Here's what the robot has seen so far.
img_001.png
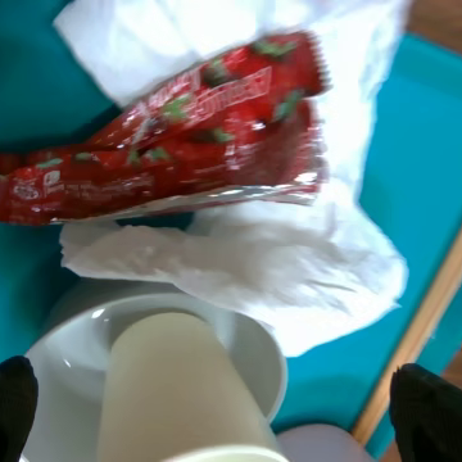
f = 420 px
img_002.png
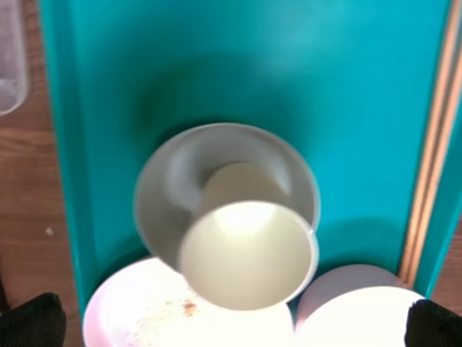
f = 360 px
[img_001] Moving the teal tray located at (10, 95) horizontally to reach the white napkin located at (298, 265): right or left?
right
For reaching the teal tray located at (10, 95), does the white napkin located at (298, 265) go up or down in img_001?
up
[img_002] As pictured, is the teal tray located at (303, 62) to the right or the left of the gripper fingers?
right
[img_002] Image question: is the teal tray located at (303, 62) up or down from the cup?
up
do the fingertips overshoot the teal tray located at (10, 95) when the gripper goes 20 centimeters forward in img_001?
yes
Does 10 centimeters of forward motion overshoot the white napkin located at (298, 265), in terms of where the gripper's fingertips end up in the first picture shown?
yes
